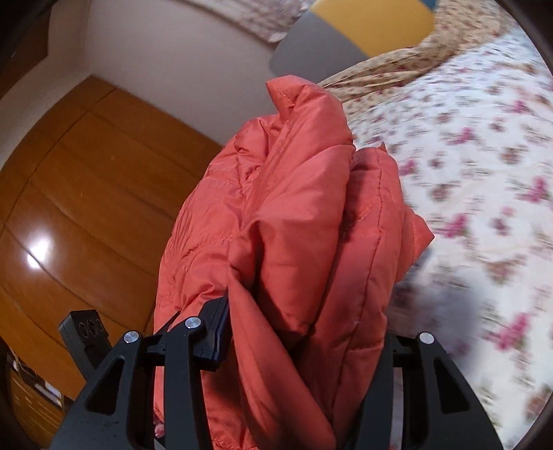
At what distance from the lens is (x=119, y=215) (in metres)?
1.106

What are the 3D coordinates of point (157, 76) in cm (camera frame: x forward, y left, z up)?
(113.0, 93.2, 121.5)

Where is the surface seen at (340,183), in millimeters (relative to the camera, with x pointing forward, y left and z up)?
(85, -27, 20)

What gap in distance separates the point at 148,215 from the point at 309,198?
1.431m

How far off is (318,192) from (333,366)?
6.7 cm

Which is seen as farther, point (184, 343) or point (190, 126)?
point (190, 126)

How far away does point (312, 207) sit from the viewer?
8.0 cm

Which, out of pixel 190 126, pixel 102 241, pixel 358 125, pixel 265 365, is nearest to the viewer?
pixel 265 365

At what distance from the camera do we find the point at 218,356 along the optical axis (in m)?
0.064

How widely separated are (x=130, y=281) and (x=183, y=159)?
0.978 metres

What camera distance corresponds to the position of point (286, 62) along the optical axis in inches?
29.02

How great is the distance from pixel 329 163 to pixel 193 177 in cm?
158.6

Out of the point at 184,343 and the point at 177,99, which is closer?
the point at 184,343

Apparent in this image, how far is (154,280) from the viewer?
1.139 metres

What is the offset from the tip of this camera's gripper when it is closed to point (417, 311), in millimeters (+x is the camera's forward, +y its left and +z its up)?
(15, -120, -32)

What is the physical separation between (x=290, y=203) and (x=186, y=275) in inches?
3.37

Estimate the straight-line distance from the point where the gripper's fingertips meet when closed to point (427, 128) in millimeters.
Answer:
302

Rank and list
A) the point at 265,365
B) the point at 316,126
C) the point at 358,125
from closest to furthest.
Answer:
the point at 265,365, the point at 316,126, the point at 358,125

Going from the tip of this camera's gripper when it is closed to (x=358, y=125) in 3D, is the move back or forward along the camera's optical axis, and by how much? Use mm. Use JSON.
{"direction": "forward", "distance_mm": 391}

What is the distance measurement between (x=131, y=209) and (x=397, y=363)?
150.1cm

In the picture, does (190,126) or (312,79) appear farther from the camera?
(190,126)

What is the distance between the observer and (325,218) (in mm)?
80

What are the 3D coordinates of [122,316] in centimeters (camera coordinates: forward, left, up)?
(95.0, 92.2, -51.0)

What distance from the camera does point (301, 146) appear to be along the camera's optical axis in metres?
0.090

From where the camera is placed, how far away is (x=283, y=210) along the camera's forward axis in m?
0.084

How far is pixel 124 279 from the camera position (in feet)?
3.376

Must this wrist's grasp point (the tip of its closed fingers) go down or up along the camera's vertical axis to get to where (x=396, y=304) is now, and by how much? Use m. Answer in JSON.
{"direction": "down", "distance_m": 0.031}
